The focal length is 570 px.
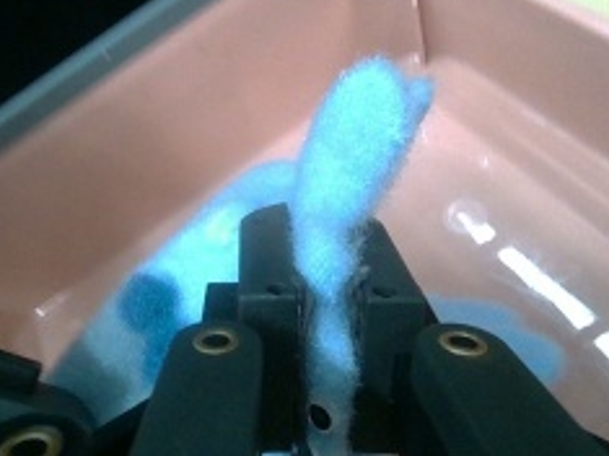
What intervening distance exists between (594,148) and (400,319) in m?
0.166

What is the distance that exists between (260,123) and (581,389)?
0.512 feet

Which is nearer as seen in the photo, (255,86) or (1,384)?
(1,384)

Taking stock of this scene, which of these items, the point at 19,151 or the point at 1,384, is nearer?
the point at 1,384

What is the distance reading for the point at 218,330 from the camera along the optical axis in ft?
0.242

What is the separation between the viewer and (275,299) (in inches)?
3.01

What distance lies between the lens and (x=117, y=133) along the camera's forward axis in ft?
0.696

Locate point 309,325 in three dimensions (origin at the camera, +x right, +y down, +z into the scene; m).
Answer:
(0.001, 0.014, 0.082)

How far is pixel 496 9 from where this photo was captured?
21.2cm

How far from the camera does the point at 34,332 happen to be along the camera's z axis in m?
0.242

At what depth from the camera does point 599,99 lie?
0.644 feet

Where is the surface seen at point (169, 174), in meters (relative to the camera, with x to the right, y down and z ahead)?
(-0.058, -0.023, 0.238)

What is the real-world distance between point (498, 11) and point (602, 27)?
0.042 m

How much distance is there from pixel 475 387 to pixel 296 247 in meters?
0.035

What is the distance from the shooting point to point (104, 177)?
22.1cm

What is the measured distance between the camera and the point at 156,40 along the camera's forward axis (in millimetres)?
200

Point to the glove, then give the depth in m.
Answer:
[356,146], 0.092 m

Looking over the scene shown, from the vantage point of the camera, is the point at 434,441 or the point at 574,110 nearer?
the point at 434,441
